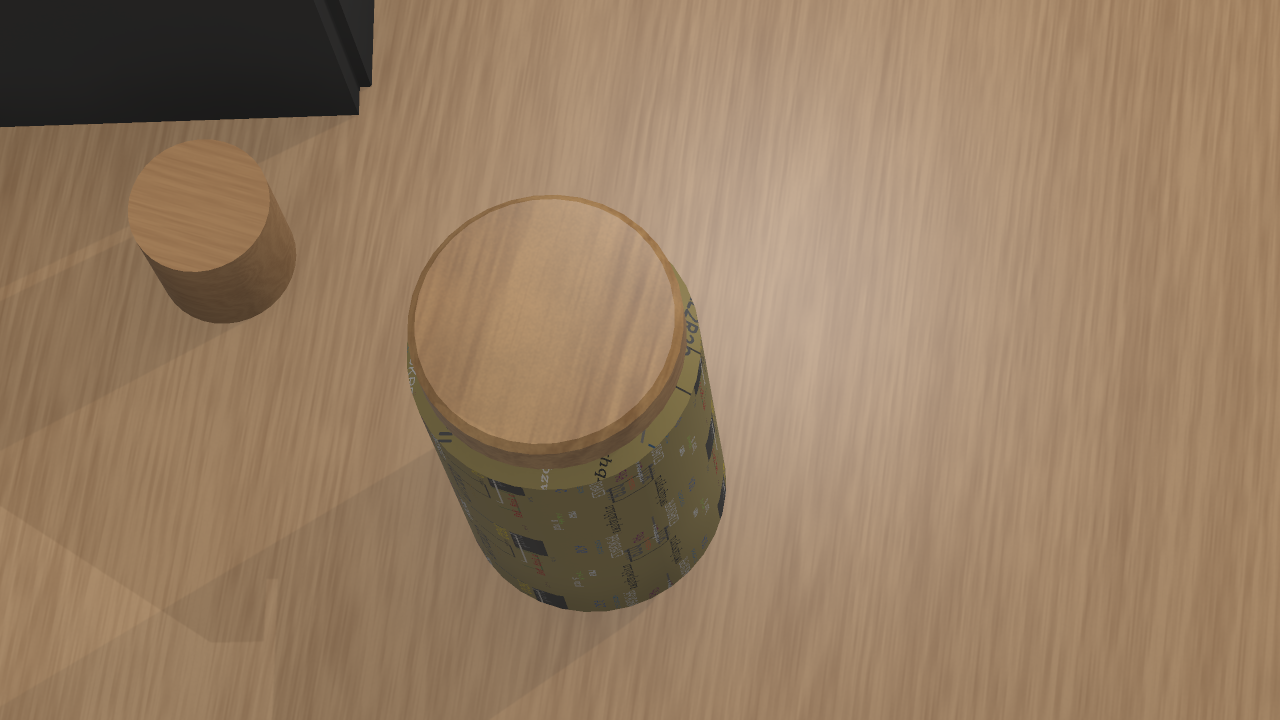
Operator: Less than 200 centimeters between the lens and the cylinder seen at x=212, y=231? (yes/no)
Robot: Yes
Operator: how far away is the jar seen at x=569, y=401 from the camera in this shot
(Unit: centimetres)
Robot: 75.6
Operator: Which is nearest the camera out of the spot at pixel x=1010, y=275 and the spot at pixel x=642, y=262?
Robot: spot at pixel x=642, y=262
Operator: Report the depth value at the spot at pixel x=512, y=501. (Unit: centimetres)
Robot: 78.5
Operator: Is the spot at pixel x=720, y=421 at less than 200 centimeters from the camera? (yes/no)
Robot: Yes
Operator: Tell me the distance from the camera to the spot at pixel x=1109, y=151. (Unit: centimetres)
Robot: 91.3
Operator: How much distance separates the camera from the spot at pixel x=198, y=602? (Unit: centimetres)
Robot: 88.8
